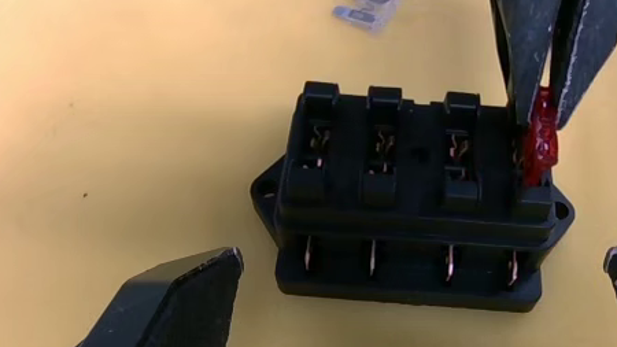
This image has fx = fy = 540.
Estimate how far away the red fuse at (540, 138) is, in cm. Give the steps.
Physical size ≈ 2.1 cm
Edges: (540, 88), (540, 183)
Apparent size = 183 - 88 = 95 px
Distance from the camera = focal length × physical size / apparent size = 540 × 2.1 / 95 = 11.9 cm
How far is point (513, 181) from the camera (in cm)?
12.7
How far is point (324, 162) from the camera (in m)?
0.133
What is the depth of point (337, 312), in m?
0.142
